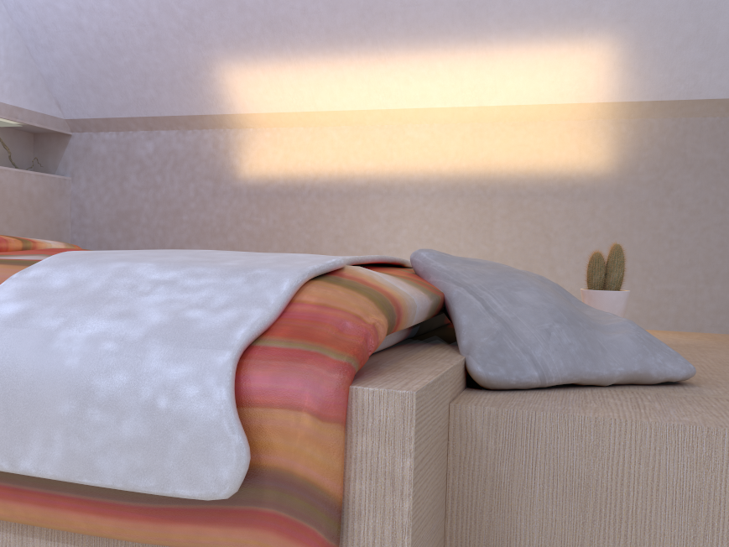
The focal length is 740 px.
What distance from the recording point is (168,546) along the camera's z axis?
996 mm

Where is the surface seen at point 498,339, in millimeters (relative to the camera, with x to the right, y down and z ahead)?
(225, 111, 1246)

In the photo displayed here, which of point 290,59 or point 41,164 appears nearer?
point 290,59

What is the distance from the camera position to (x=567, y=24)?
3.47m

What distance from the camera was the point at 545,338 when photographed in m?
1.25

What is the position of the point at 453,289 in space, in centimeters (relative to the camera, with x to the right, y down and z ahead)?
(17, 3, 139)

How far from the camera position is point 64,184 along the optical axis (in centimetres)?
469

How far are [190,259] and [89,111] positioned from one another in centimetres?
380

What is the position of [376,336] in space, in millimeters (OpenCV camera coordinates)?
(16, 85, 1006)

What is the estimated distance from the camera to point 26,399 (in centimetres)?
98

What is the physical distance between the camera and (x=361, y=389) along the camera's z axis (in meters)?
0.91

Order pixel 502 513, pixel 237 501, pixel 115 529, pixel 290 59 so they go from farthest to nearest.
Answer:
pixel 290 59
pixel 502 513
pixel 115 529
pixel 237 501

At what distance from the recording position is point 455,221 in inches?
158

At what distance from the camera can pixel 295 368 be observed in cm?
92

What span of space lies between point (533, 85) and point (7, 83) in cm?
291

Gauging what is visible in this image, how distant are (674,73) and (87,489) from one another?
3.35 metres

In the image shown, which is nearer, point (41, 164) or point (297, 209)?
point (297, 209)

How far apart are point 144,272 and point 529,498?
0.66 metres

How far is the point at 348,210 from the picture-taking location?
4.19m

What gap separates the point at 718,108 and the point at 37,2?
360cm

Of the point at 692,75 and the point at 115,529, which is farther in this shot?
the point at 692,75

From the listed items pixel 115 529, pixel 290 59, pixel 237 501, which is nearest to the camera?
pixel 237 501

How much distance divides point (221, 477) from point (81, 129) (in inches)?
169
